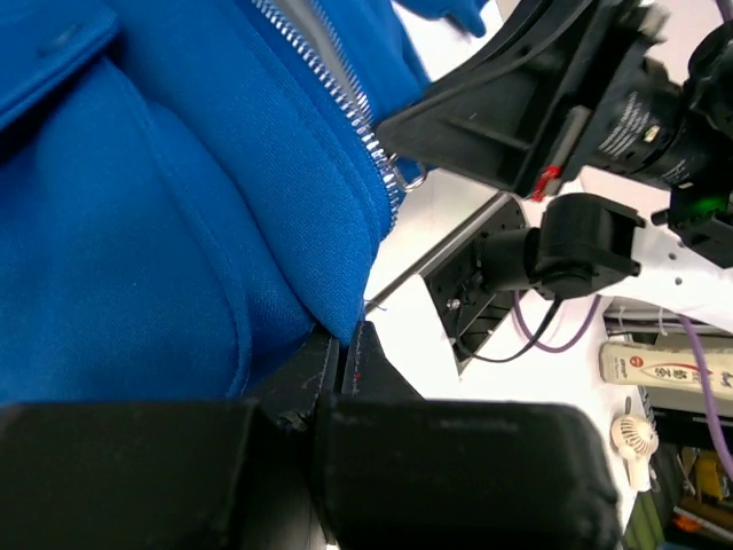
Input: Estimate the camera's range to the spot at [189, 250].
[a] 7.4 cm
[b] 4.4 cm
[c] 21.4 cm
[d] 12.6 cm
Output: [d] 12.6 cm
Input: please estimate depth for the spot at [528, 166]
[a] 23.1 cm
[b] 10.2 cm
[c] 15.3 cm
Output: [a] 23.1 cm
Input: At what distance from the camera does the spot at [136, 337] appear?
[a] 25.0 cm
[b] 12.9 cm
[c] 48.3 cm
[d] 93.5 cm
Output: [b] 12.9 cm
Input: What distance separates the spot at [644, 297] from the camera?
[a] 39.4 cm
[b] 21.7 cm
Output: [a] 39.4 cm
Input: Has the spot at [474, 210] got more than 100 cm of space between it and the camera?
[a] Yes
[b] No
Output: [b] No
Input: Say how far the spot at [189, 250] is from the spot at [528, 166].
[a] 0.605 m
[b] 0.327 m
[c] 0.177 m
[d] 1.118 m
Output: [c] 0.177 m
